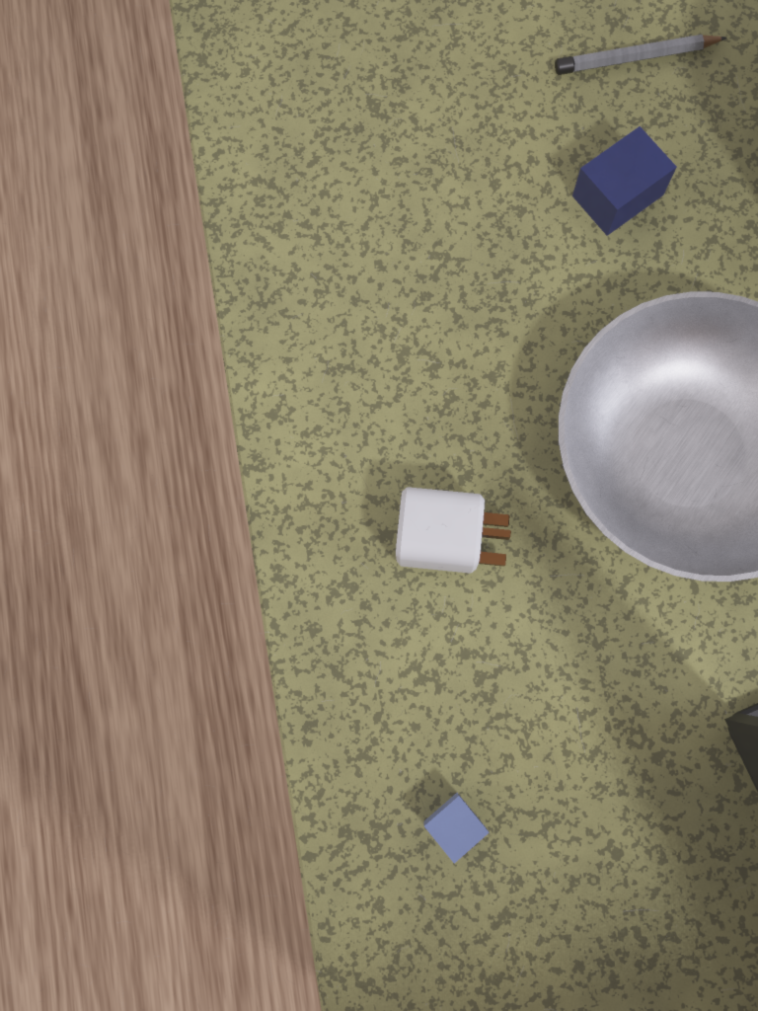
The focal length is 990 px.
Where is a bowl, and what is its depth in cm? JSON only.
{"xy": [670, 434], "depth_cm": 56.1}
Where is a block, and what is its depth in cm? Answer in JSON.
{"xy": [455, 827], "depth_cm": 50.3}
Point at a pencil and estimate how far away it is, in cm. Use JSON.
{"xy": [635, 53], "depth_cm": 60.6}
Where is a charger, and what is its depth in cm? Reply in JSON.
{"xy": [446, 530], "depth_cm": 51.6}
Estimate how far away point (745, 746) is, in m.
0.500
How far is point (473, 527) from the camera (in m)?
0.515
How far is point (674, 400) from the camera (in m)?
0.565
